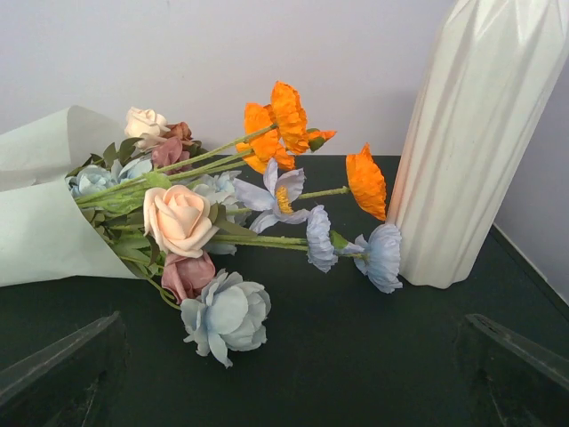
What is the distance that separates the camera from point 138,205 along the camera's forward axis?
0.294 m

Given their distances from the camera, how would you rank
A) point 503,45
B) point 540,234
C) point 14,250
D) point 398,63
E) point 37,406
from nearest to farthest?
point 37,406 → point 503,45 → point 14,250 → point 540,234 → point 398,63

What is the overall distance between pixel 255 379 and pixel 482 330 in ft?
0.569

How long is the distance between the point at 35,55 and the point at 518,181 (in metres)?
0.600

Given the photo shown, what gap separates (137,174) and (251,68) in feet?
0.686

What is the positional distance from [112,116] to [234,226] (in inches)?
12.00

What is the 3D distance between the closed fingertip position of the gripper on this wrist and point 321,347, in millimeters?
162

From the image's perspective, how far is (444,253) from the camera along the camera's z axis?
0.911 ft

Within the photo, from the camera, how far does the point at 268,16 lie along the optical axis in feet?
1.328

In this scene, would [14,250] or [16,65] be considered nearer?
[14,250]

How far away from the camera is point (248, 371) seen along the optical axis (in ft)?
0.745

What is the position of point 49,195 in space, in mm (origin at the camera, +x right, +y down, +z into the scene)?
(-178, -15, 265)

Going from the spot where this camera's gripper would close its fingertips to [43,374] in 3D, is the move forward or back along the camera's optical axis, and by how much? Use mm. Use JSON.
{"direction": "back", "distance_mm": 31}

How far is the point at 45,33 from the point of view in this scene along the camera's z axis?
39.9 cm

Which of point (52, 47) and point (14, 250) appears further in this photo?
point (52, 47)

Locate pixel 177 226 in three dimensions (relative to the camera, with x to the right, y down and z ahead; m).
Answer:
(-0.067, 0.008, 0.227)

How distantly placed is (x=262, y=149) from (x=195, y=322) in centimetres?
14.3

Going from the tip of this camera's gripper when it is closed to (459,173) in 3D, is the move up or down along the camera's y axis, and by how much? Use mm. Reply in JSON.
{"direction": "up", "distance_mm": 62}

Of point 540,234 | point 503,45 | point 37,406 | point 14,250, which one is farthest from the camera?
point 540,234

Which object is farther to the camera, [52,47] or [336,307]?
[52,47]

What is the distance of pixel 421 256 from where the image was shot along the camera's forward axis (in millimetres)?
285

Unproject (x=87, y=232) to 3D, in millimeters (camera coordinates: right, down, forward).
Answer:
(-145, 13, 260)

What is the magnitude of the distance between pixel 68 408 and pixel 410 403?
0.202m

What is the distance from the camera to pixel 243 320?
21.6 cm

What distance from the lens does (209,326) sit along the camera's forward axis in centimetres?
21.8

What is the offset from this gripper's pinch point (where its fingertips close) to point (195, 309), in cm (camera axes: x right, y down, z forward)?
(-5.9, 2.8, 13.2)

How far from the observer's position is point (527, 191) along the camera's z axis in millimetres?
402
